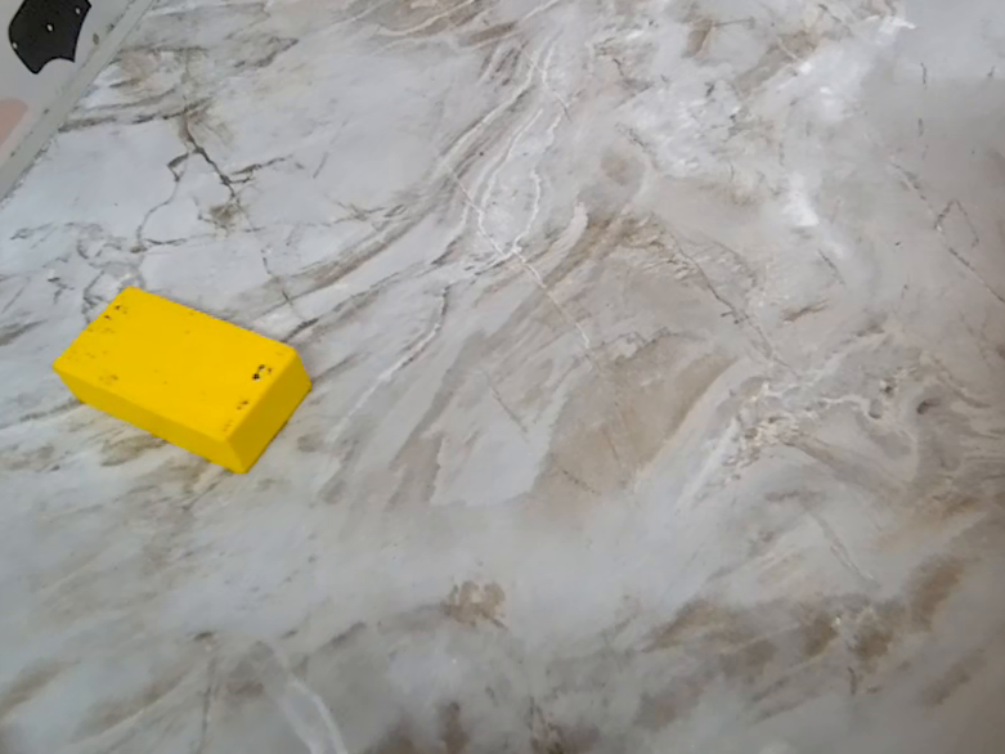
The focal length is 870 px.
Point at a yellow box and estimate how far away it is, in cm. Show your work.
Location: (162, 368)
Opposite edges: (155, 434), (209, 316)
Apparent span = sqrt((209 - 155)**2 + (434 - 316)**2) = 130 px
Physical span ~ 3.3 cm
Depth = focal length * physical span / apparent span = 870 * 3.3 / 130 = 22.1 cm
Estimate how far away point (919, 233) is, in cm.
25.0
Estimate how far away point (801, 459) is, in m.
0.208
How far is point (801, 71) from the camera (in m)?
0.303
